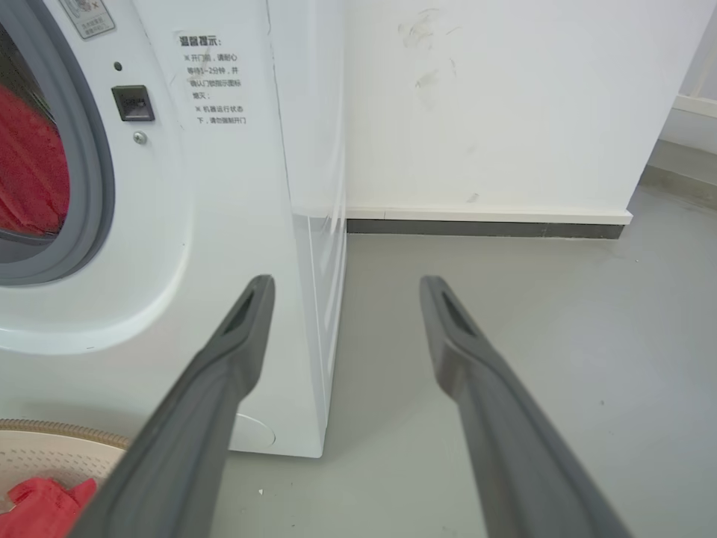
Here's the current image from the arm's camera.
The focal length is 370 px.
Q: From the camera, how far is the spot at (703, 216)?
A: 102.4 cm
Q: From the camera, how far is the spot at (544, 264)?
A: 87.0 cm
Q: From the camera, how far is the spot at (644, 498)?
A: 47.8 cm
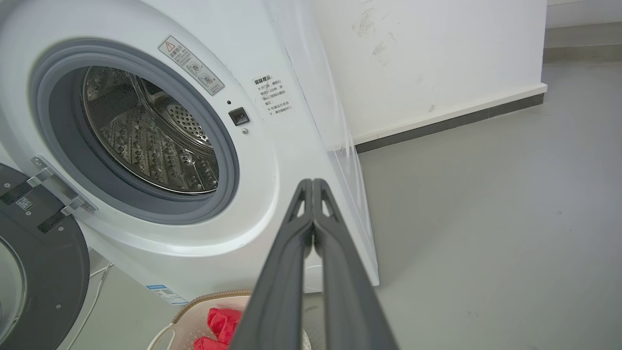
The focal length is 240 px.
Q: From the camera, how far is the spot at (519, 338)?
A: 38.8 cm
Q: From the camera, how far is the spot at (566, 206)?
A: 52.7 cm
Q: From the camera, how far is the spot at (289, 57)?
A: 26.9 cm
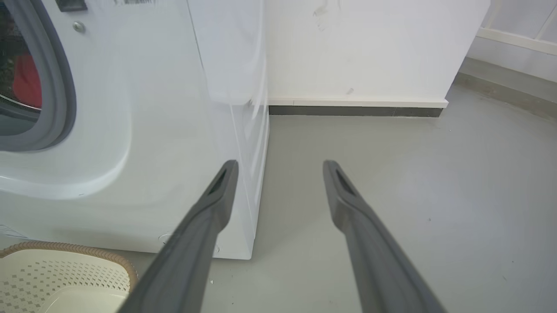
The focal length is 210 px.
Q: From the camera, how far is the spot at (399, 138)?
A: 76.5 cm
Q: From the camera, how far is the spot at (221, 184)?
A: 9.2 cm
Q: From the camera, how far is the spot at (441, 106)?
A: 80.8 cm
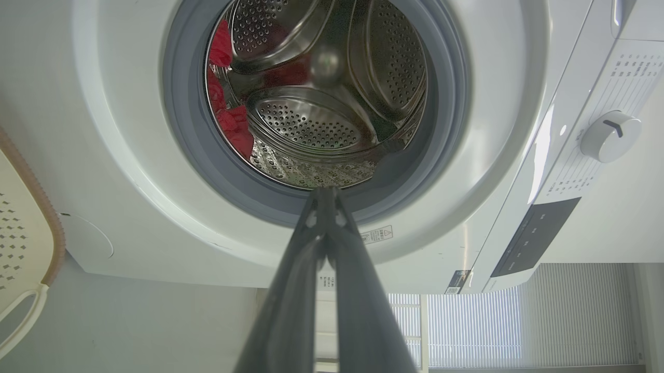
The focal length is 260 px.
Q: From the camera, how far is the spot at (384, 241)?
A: 39.8 cm
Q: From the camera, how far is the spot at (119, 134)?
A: 31.5 cm
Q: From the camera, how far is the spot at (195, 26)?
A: 25.4 cm
